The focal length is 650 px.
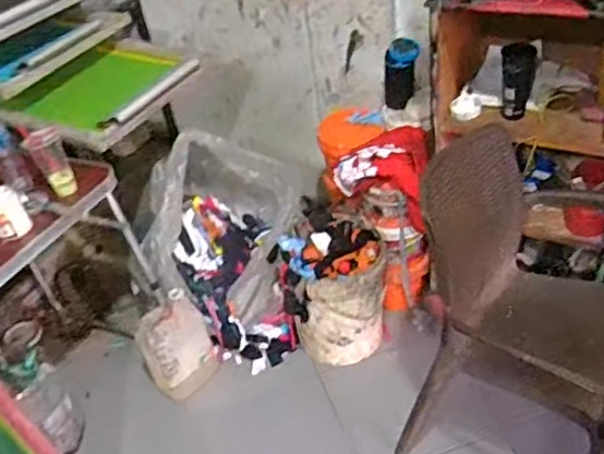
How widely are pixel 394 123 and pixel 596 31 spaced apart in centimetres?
59.7

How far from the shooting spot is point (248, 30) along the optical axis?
228.5 centimetres

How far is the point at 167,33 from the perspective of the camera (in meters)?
2.457

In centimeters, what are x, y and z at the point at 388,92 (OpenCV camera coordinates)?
(26.8, -40.3, 199.6)

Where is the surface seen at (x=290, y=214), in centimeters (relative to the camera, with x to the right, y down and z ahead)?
(-2.9, -3.1, 188.7)

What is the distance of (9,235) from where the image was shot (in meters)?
1.469

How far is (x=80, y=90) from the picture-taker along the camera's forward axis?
2101 mm

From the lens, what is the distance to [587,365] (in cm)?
161.3

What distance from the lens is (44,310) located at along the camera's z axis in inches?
89.00

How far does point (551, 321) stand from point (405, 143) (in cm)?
61.4

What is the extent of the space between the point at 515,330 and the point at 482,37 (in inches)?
29.74

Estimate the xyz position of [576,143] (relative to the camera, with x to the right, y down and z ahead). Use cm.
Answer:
(70.4, -20.9, 164.5)

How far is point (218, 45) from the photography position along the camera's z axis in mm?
2400

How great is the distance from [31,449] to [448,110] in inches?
51.10

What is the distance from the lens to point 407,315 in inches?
79.63

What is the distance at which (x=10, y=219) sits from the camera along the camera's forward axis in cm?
148.9
